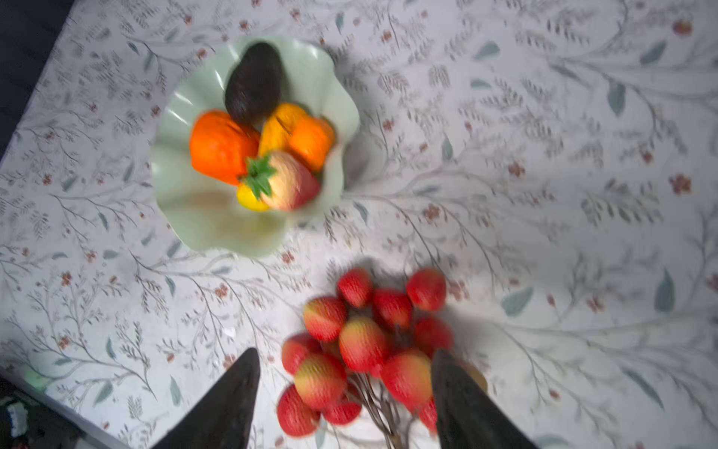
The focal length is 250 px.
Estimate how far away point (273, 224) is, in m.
0.27
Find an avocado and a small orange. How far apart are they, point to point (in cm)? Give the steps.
Avocado: pixel (255, 78), depth ≈ 24.8 cm
Small orange: pixel (312, 134), depth ≈ 24.2 cm
Difference in the image plane ≈ 7.8 cm
Depth difference = 24.8 - 24.2 = 0.6 cm
Total distance = √(difference in the image plane² + depth difference²) = √(7.8² + 0.6²) = 7.8 cm
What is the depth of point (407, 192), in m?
0.27
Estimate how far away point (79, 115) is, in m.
0.41
